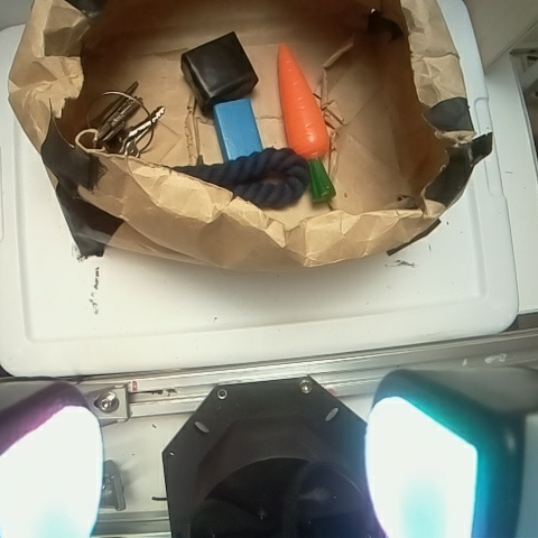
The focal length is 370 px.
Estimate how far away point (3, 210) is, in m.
0.28
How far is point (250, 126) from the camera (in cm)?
27.6
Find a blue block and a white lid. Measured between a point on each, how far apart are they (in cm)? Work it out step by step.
Blue block: pixel (240, 128), depth ≈ 27.5 cm
White lid: pixel (251, 304), depth ≈ 28.0 cm
Difference in the image plane ≈ 13.2 cm
Depth difference = 28.0 - 27.5 = 0.5 cm
Distance = √(difference in the image plane² + depth difference²) = √(13.2² + 0.5²) = 13.2 cm
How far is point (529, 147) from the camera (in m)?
0.29
